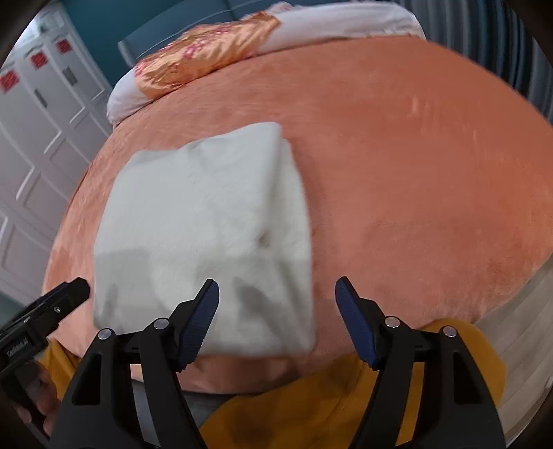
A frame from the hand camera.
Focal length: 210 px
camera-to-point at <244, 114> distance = 37.0 centimeters
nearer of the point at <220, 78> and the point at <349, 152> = the point at <349, 152>
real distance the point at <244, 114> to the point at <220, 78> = 40.6 centimeters
